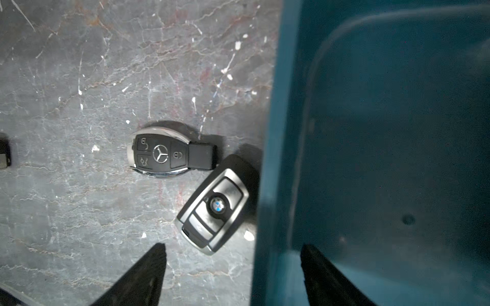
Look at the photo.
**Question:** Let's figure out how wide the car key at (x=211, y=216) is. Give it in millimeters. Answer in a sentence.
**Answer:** In reality, the car key at (x=211, y=216) is 36 millimeters wide.

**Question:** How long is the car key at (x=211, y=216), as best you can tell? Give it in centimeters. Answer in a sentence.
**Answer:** At its longest, the car key at (x=211, y=216) measures roughly 7 centimeters.

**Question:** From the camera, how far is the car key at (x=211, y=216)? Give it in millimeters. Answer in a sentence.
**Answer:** The depth of the car key at (x=211, y=216) is 115 millimeters.

